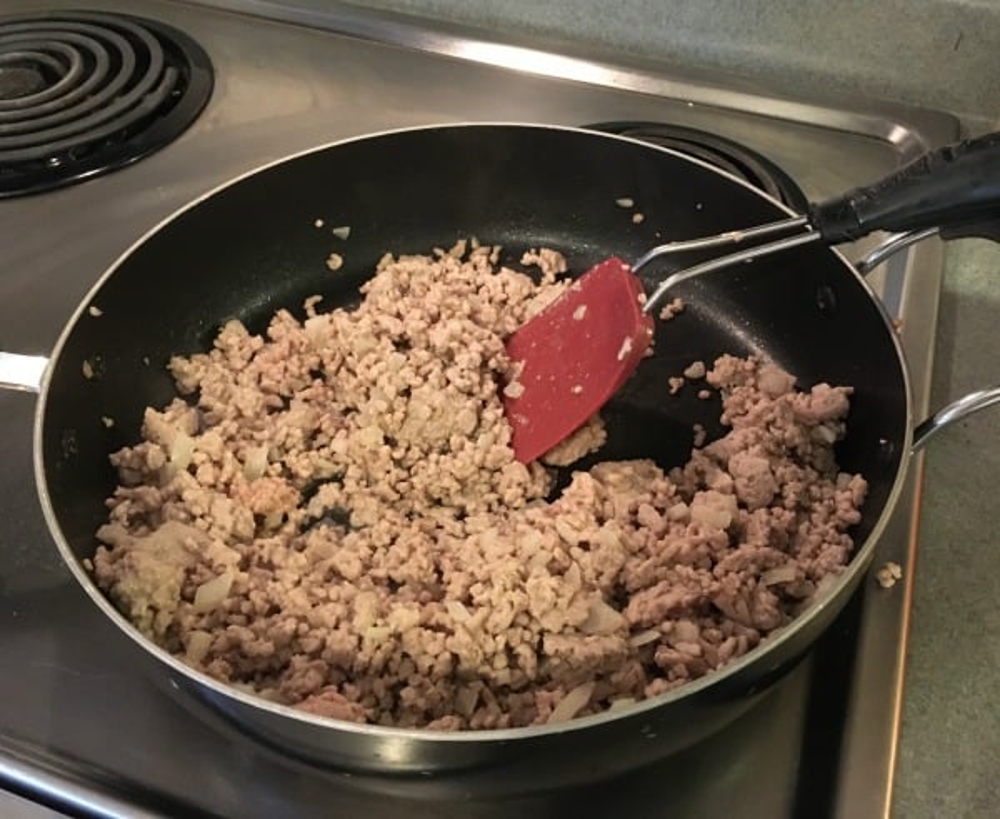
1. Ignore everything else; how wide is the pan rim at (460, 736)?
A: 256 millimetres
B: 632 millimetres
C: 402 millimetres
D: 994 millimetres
A: 256 millimetres
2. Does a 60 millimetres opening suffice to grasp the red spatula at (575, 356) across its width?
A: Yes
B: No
A: Yes
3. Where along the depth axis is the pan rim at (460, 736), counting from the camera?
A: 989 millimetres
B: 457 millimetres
B: 457 millimetres
